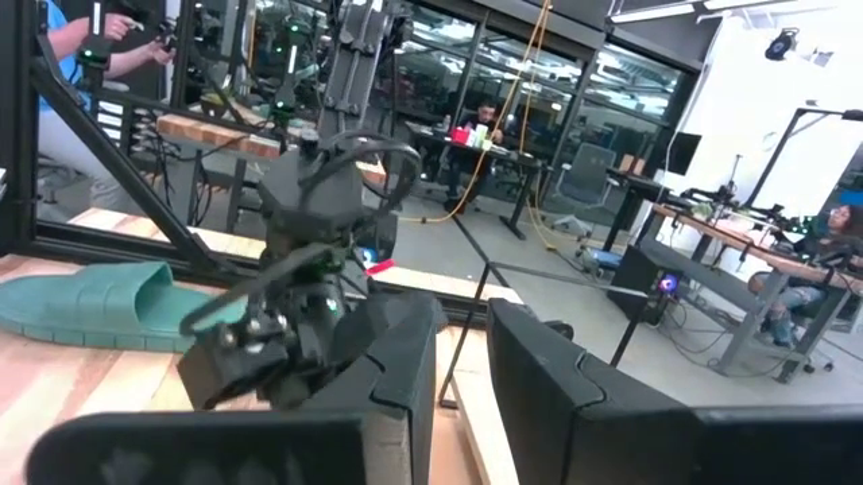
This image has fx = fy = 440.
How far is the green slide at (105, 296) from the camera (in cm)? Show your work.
Real size ≈ 8.7 cm
Endpoints: (103, 347), (107, 265)
Apparent size = √((107 − 103)² + (347 − 265)²) = 82 px
Depth = focal length × real size / apparent size = 440 × 8.7 / 82 = 46.7 cm
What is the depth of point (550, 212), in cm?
489.1
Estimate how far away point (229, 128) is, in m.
1.52
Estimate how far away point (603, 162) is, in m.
4.52
